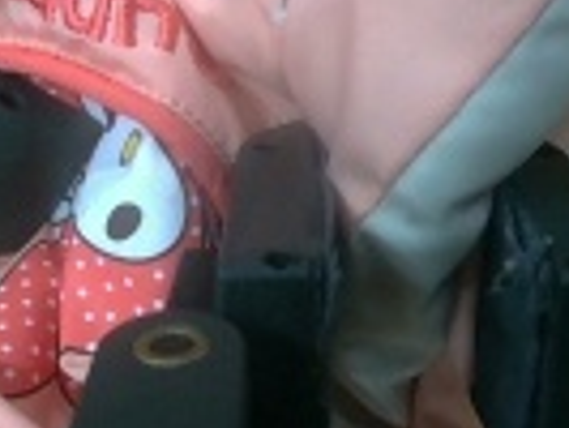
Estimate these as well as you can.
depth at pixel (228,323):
7.5 cm
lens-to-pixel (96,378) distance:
6.7 cm
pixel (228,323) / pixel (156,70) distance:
3.5 cm
